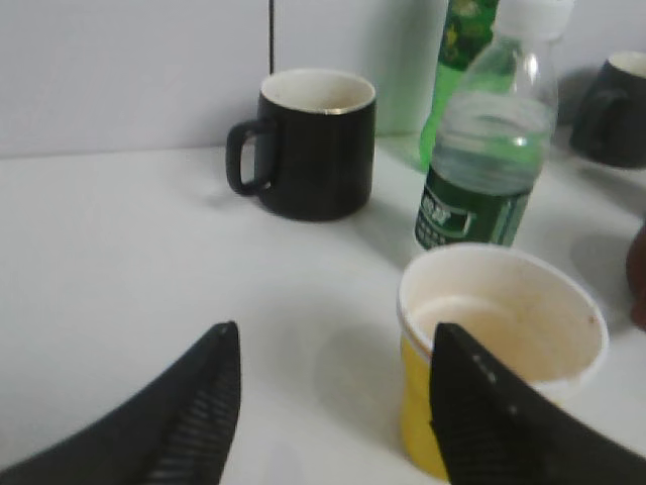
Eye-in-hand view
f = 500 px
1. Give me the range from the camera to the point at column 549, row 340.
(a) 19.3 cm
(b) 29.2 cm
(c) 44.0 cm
a
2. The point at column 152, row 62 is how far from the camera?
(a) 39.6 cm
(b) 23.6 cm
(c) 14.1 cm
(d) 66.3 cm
a
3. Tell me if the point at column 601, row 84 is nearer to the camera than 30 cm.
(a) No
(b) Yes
a
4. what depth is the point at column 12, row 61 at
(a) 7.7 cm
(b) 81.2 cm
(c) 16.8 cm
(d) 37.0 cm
d
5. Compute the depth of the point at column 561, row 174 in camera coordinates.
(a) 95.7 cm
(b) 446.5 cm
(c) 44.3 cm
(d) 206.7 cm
c
